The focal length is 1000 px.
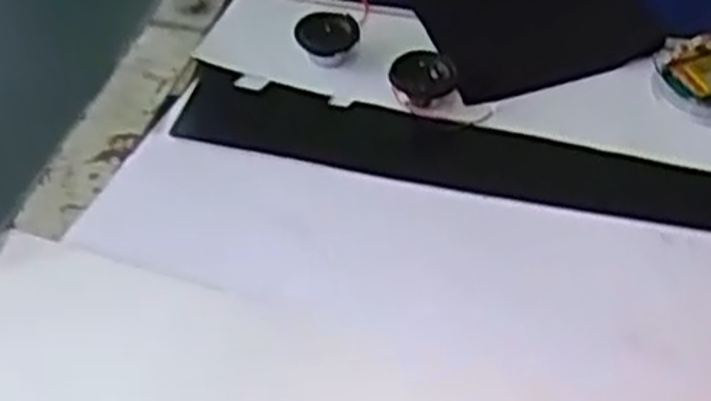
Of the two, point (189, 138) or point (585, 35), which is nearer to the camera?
point (189, 138)

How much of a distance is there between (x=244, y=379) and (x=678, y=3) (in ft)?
1.228

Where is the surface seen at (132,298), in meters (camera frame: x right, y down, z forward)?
(-0.103, 0.045, 0.468)

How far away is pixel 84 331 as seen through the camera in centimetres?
46.0

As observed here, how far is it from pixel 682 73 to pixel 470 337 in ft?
0.632

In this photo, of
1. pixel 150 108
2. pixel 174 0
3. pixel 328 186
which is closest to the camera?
pixel 328 186

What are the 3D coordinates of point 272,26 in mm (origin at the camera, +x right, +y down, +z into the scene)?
(-49, -102, 586)

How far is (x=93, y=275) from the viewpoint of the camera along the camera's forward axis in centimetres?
46.9

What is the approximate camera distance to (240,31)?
23.34 inches

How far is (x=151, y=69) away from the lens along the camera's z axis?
1.931 ft

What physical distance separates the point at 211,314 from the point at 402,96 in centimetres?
16.0

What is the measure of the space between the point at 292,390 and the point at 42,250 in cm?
13.5

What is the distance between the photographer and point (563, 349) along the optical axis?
49.1cm

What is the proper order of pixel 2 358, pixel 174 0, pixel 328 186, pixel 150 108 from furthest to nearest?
pixel 174 0 → pixel 150 108 → pixel 328 186 → pixel 2 358

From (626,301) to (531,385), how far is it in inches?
2.44

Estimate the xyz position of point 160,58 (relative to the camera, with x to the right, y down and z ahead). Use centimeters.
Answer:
(-11.6, -8.4, 59.5)

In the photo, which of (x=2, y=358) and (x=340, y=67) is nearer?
(x=2, y=358)

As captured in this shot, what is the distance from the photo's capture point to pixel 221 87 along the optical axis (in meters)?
0.567

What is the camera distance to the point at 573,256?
0.487m

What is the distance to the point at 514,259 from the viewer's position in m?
0.489

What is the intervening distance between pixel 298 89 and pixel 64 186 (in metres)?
0.138

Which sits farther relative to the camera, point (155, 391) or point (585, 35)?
point (585, 35)

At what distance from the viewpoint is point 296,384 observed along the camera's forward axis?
1.574 feet
